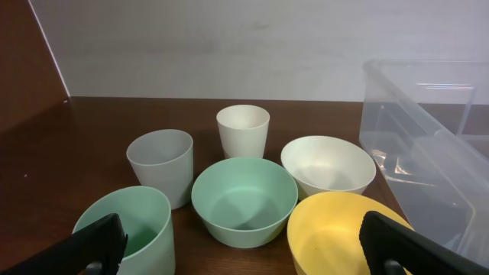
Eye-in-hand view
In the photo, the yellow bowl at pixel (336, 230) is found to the right of the gripper.
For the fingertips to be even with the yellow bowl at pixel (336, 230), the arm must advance 5.4 in.
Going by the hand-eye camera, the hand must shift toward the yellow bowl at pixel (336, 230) down.
